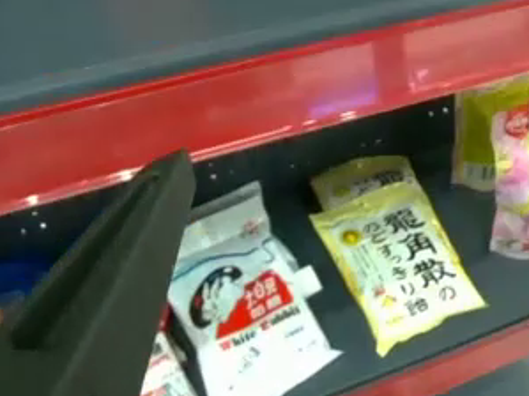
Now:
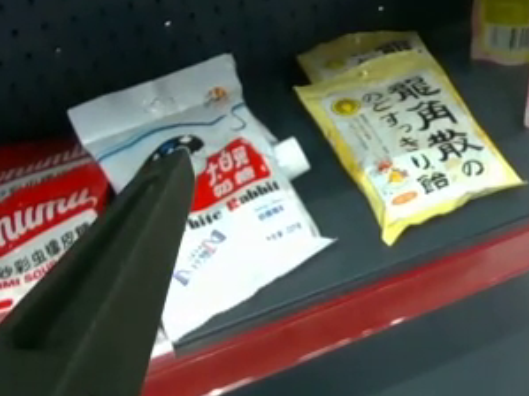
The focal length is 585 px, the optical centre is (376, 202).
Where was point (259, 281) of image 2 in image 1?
[285, 387]
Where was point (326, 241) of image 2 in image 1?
[336, 353]
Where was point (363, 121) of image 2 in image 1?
[364, 251]
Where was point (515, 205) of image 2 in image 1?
[479, 323]
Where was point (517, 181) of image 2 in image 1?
[482, 304]
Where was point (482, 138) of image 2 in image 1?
[455, 266]
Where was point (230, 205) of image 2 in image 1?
[263, 327]
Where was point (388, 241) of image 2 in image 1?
[381, 354]
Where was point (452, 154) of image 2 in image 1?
[431, 281]
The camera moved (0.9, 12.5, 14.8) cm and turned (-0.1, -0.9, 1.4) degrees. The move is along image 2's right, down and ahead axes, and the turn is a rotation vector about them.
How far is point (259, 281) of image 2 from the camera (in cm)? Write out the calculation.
Match in image 1: (285, 387)
Lens distortion: small
With the camera's turn undone = (285, 387) rotated by (0.1, 0.9, -1.4) degrees = (299, 388)
Disparity in y = 388 − 281 = 107 px
Pixels from centre = 388 − 202 = 186 px
Depth = (focal length × move down − pixels from centre × move ahead) ÷ disparity = (585 × 12.5 − 186 × 14.8) ÷ 107 = (7312.5 − 2752.8) ÷ 107 = 4559.7 ÷ 107 = 42.6 cm
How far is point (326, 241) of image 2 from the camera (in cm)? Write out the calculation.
Match in image 1: (336, 353)
Lens distortion: small
With the camera's turn undone = (336, 353) rotated by (0.1, 0.9, -1.4) degrees = (349, 353)
Disparity in y = 353 − 241 = 112 px
Pixels from centre = 353 − 202 = 151 px
Depth = (focal length × move down − pixels from centre × move ahead) ÷ disparity = (585 × 12.5 − 151 × 14.8) ÷ 112 = (7312.5 − 2234.8) ÷ 112 = 5077.7 ÷ 112 = 45.3 cm
